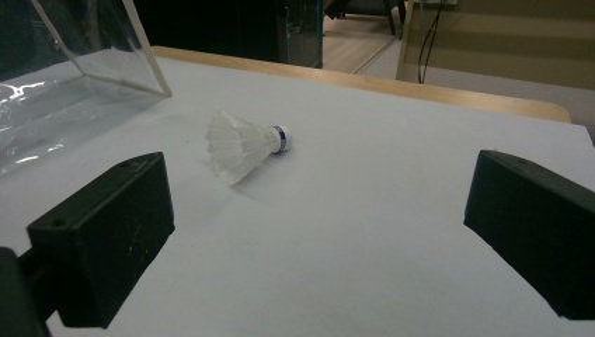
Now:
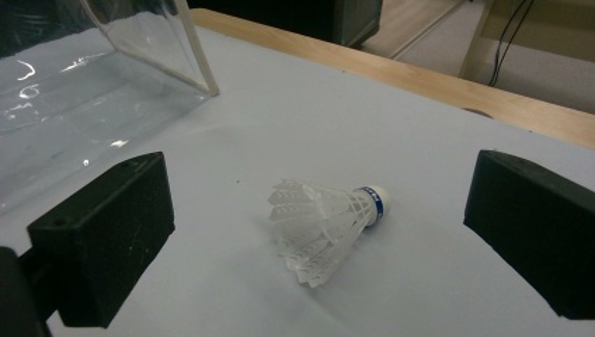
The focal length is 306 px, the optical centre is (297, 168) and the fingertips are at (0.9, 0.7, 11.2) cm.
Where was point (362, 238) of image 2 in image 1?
[273, 160]
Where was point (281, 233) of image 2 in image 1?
[218, 164]
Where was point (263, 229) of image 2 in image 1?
[205, 164]
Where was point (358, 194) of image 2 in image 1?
[269, 129]
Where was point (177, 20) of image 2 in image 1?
[141, 52]
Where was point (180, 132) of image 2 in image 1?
[140, 120]
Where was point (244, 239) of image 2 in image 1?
[191, 170]
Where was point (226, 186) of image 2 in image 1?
[177, 145]
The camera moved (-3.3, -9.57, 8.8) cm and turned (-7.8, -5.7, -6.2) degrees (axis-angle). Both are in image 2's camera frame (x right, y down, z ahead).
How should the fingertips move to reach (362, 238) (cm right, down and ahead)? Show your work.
Match in image 1: (273, 160)
Lens distortion: small
Without the rotation = (273, 160) rotated by (7.8, 5.7, 6.2) degrees = (307, 117)
Parallax in y = 117 − 238 = -121 px
Pixels from centre = 117 − 168 = -51 px
Depth = (focal length × move down − pixels from centre × move ahead) / parallax = (306 × (-9.57) − (-51) × 8.8) / (-121) = (-2928.42 − (-448.8)) / (-121) = -2479.62 / (-121) = 20.5 cm
Right of the camera = (x − centre x) × depth / focal length = (362 − 297) × 20.5 / 306 = 4.4 cm
Down from the camera = (y − centre y) × depth / focal length = (238 − 168) × 20.5 / 306 = 4.7 cm
Offset = (right, down, depth) − fingertips = (4.4, 4.7, 20.5) − (0.9, 0.7, 11.2) = (3.5, 4.0, 9.3) cm
Would closing now pinch that exact spot? no
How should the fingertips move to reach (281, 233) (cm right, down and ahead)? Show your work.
Match in image 1: (218, 164)
Lens distortion: small
Without the rotation = (218, 164) rotated by (7.8, 5.7, 6.2) degrees = (252, 116)
Parallax in y = 116 − 233 = -117 px
Pixels from centre = 116 − 168 = -52 px
Depth = (focal length × move down − pixels from centre × move ahead) / parallax = (306 × (-9.57) − (-52) × 8.8) / (-117) = (-2928.42 − (-457.6)) / (-117) = -2470.82 / (-117) = 21.1 cm
Right of the camera = (x − centre x) × depth / focal length = (281 − 297) × 21.1 / 306 = -1.1 cm
Down from the camera = (y − centre y) × depth / focal length = (233 − 168) × 21.1 / 306 = 4.5 cm
Offset = (right, down, depth) − fingertips = (-1.1, 4.5, 21.1) − (0.9, 0.7, 11.2) = (-2.0, 3.8, 9.9) cm
Would closing now pinch that exact spot? no
